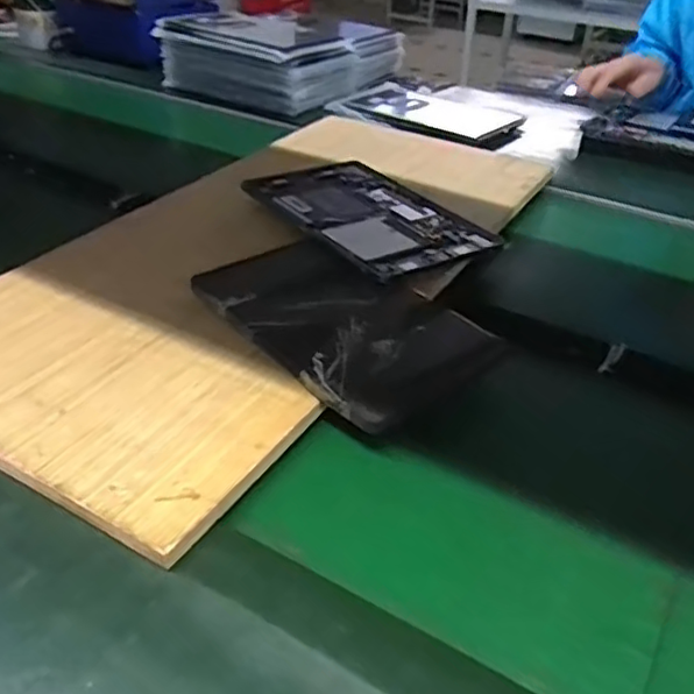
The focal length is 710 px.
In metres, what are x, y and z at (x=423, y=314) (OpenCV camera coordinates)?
(0.066, -0.028, 0.611)

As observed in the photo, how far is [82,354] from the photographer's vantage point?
0.561 m

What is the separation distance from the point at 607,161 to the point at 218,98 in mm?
670

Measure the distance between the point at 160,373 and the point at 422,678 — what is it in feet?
0.962

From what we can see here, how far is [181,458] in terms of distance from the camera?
1.549 ft

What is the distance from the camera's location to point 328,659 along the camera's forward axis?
38.1 cm

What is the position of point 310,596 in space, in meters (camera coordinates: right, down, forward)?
(-0.021, 0.146, 0.413)

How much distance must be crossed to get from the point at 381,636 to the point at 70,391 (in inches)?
11.46

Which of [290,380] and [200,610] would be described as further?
[290,380]

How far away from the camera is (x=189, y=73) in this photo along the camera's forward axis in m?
1.173

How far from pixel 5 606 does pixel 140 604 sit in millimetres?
78

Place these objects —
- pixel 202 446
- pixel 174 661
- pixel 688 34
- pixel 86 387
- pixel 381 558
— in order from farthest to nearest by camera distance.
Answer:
pixel 688 34 > pixel 86 387 > pixel 202 446 > pixel 381 558 > pixel 174 661

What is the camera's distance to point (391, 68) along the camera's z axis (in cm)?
125.8

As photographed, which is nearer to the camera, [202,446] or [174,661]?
[174,661]

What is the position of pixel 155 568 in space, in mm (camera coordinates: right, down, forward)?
(-115, 133, 425)

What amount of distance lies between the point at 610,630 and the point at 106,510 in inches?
12.10

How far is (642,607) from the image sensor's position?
1.374 ft

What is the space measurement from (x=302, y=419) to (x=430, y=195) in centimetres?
42.5

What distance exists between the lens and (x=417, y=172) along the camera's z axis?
0.872 m

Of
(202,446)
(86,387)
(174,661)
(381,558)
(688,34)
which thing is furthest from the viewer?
(688,34)

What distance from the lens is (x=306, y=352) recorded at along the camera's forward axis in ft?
1.816

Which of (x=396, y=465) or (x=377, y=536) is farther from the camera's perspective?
(x=396, y=465)

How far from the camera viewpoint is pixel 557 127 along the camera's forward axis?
44.74 inches
